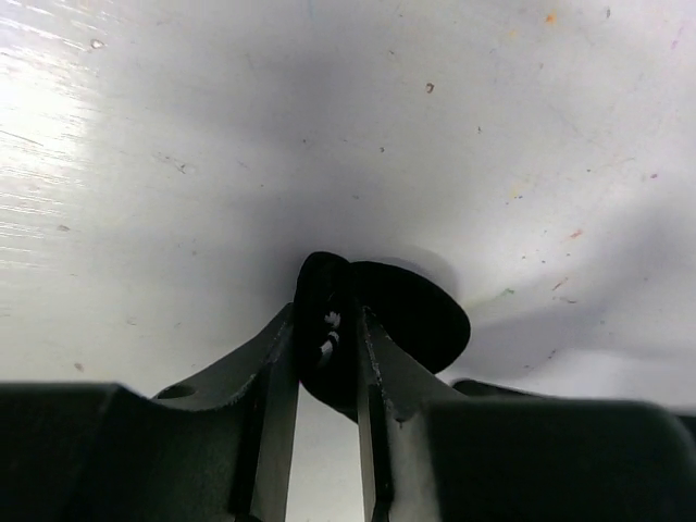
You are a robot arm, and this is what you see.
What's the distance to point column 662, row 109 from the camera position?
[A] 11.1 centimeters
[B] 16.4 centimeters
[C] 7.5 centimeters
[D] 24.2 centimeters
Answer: B
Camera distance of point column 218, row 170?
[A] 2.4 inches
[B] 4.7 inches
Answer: B
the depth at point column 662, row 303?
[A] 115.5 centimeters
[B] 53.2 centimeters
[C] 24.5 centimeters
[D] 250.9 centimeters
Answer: C
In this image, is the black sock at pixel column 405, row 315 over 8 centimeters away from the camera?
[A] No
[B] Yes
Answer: B
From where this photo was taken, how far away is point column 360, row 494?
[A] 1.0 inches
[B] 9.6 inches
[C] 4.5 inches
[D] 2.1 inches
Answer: B
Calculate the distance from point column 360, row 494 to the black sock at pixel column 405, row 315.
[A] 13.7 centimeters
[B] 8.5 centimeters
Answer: A
